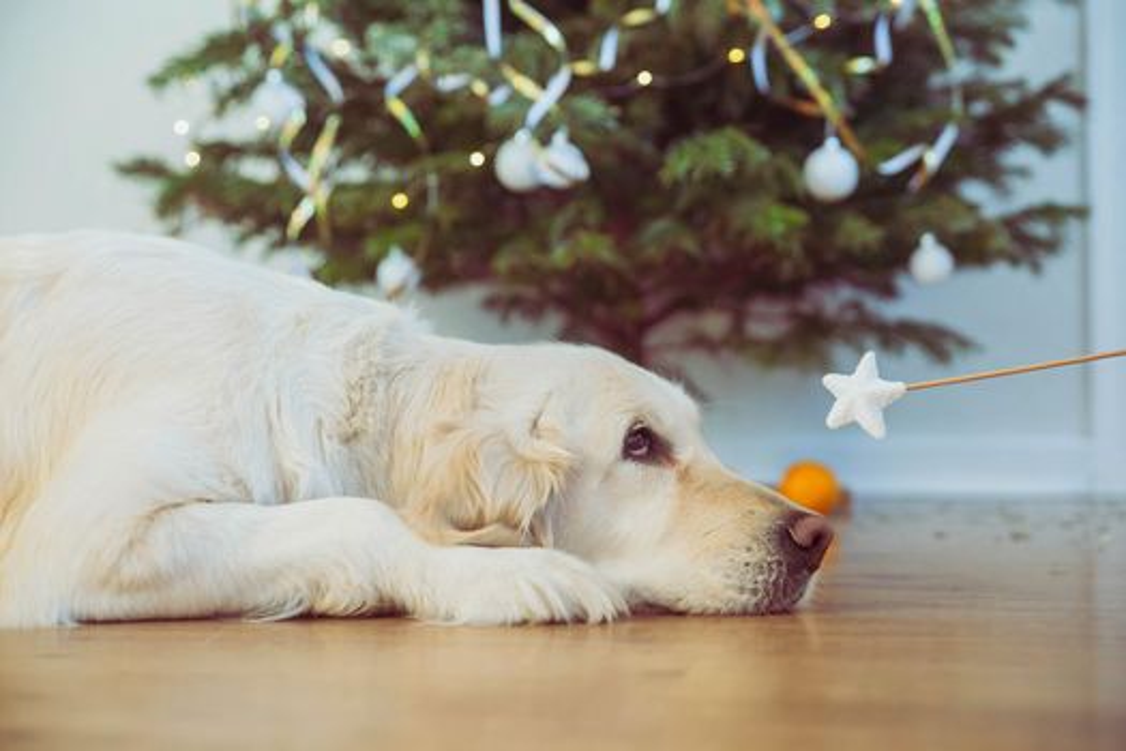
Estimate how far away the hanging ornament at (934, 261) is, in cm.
405.5
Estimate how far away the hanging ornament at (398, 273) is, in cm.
413.7
